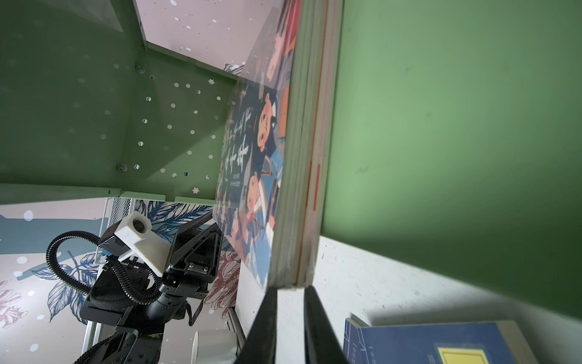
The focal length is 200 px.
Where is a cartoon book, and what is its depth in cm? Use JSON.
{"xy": [473, 343], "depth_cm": 12.3}
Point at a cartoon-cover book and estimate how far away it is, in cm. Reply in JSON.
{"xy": [261, 152], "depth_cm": 12.0}
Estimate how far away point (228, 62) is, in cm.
63.3
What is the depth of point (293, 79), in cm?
9.3
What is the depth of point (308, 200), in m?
0.098
